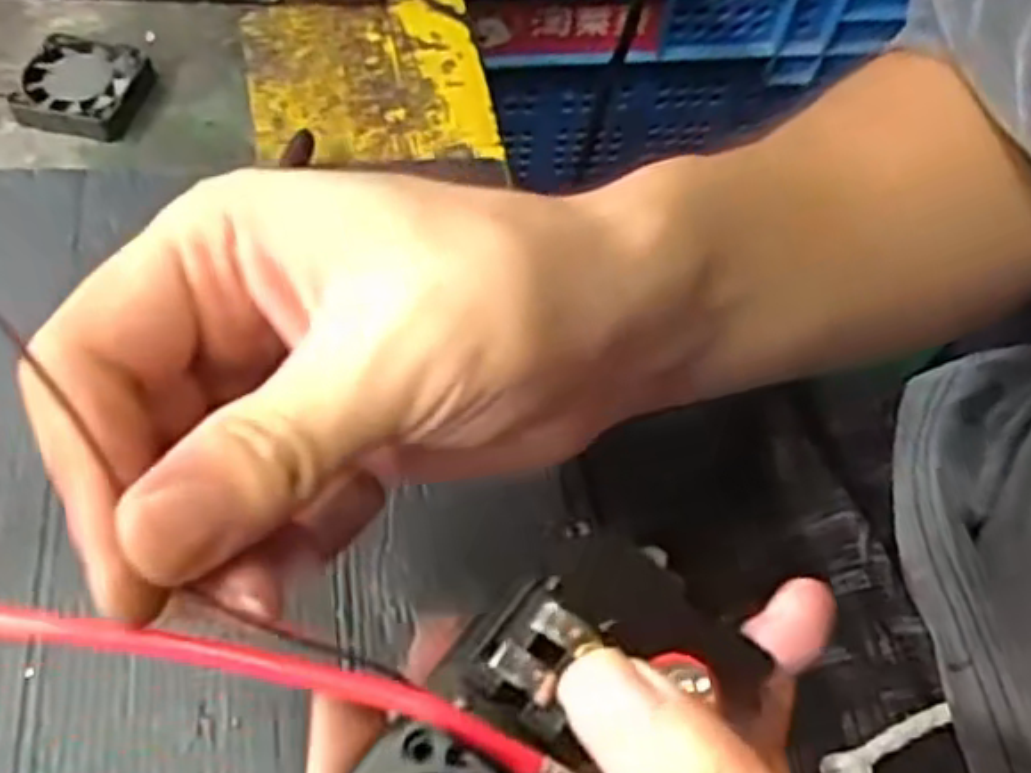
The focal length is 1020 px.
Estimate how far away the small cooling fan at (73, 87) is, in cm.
38.0
